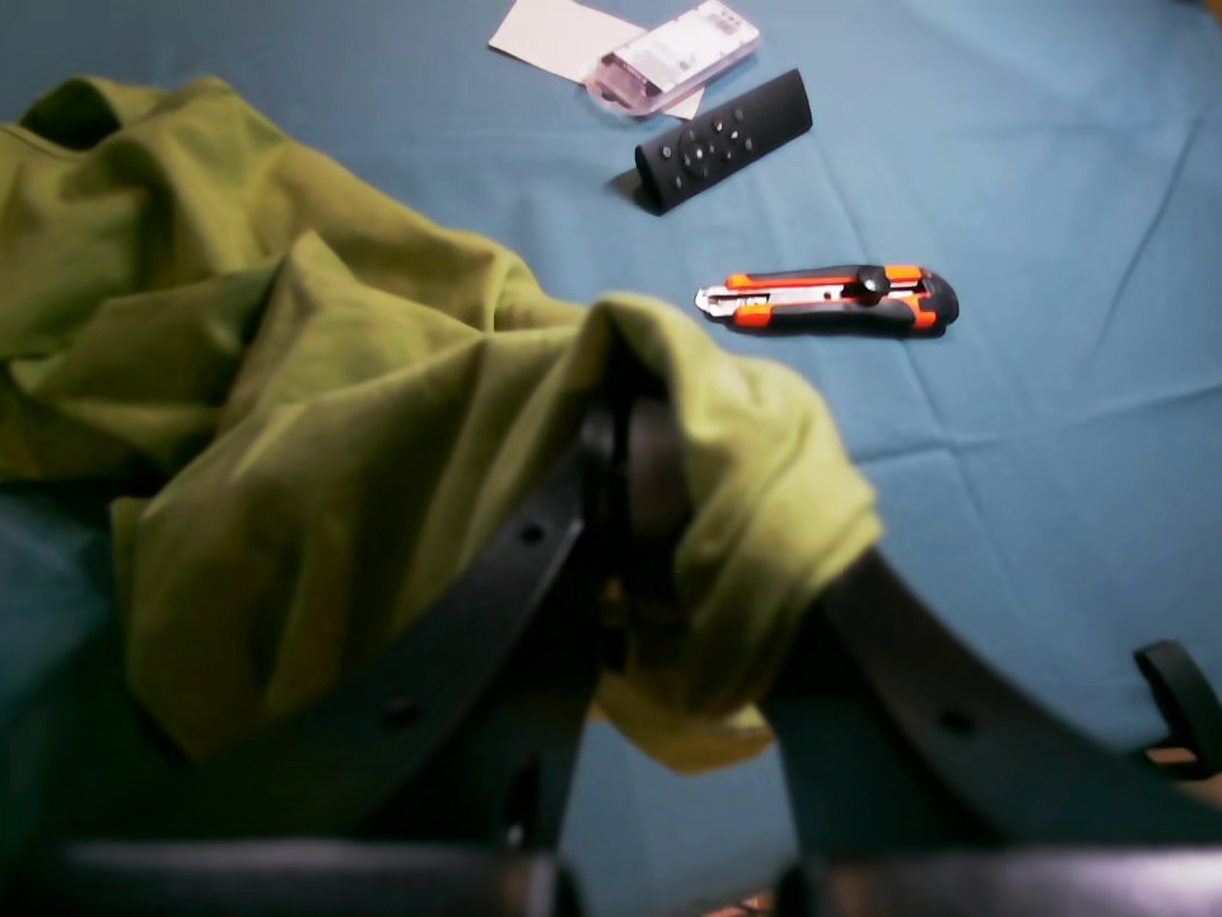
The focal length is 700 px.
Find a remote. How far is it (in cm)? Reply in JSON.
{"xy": [723, 139], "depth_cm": 43.7}
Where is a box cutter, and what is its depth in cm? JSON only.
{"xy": [825, 297], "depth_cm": 40.6}
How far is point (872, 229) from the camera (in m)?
0.463
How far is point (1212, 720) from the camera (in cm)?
35.9
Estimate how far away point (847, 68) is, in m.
0.537
